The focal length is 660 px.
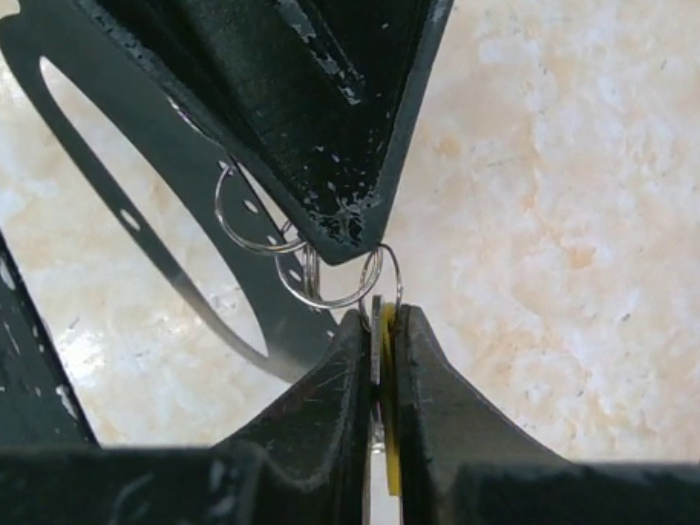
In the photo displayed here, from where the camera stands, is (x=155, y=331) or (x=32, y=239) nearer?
(x=32, y=239)

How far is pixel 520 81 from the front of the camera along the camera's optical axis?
1.143 ft

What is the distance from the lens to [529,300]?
383mm

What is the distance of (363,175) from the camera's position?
0.124m

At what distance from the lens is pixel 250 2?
0.334 feet

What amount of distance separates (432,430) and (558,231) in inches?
12.60

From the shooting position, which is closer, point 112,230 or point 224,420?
point 112,230

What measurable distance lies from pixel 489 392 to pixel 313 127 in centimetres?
30.3

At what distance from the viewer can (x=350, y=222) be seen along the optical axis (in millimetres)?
130

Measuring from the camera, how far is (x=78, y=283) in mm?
302

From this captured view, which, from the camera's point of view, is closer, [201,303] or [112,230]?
[112,230]

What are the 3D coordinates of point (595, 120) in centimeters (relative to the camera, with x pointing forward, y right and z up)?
(37.0, 14.2, 8.3)

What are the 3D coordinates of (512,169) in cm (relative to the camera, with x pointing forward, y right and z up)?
(35.9, 9.0, 5.2)

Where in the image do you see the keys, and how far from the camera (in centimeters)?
[386,316], 13.4 centimeters

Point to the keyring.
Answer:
(336, 303)

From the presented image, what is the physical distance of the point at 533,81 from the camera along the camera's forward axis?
351 mm

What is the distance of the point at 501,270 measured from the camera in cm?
37.2

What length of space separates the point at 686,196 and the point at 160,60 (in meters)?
0.390

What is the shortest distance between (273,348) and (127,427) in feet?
0.249
